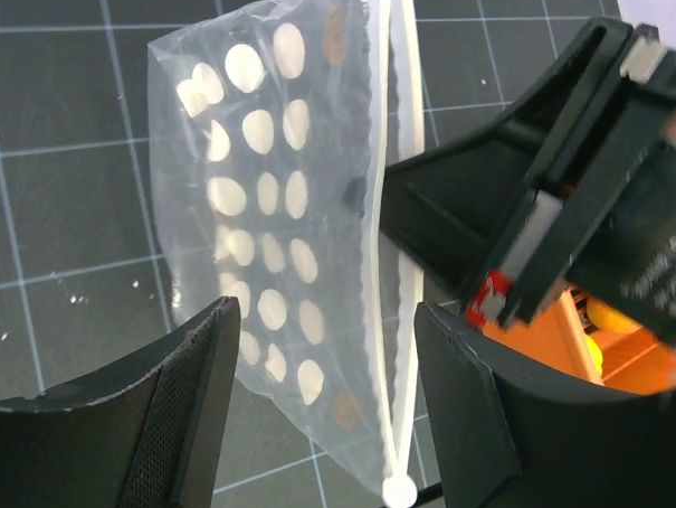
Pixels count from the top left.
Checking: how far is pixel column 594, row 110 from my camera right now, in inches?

5.0 in

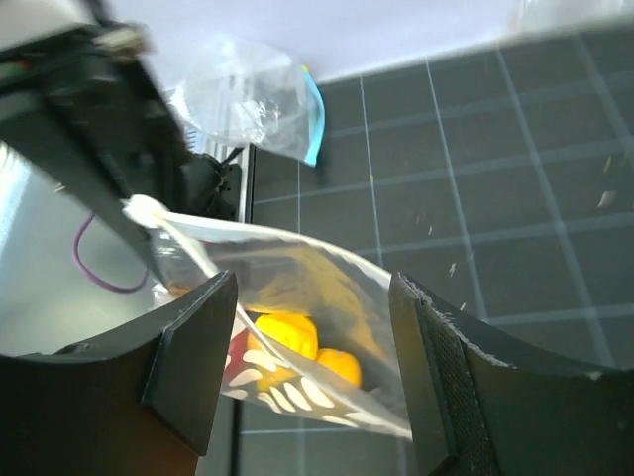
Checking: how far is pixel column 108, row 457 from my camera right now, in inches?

2.6 in

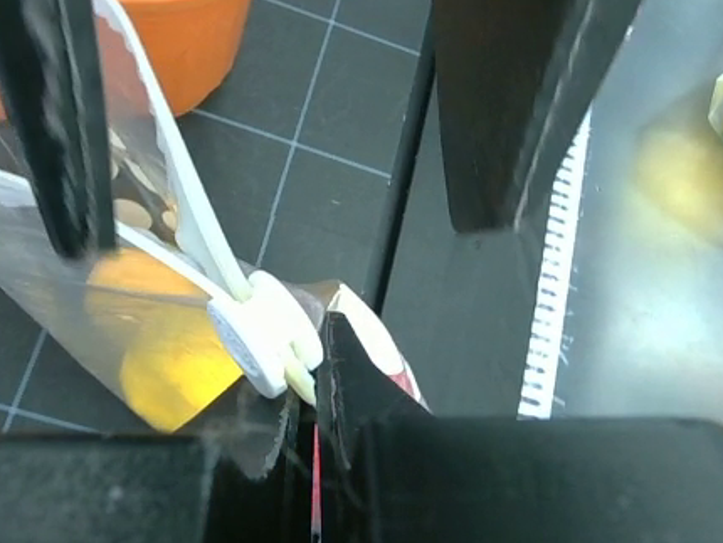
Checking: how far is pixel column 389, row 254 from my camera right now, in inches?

17.6 in

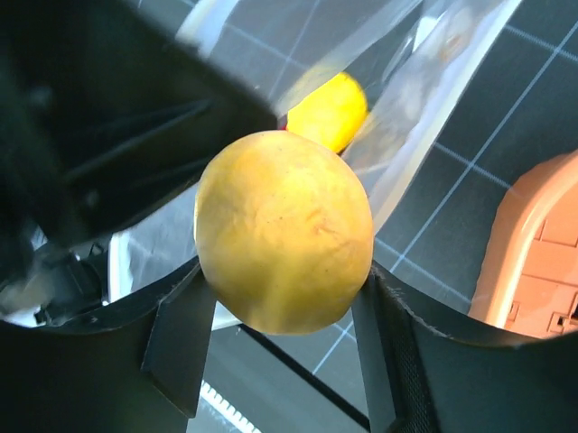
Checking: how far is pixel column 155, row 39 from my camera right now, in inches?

3.4 in

